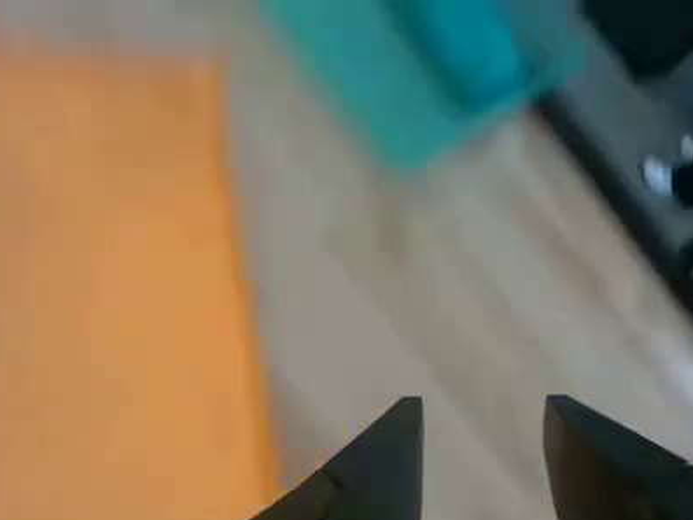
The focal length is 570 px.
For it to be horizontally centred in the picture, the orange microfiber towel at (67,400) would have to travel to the right.
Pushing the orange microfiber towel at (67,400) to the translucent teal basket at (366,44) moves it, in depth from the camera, farther
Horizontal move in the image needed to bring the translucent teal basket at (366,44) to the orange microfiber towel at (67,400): left.
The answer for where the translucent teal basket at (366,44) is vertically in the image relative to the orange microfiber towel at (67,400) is up.
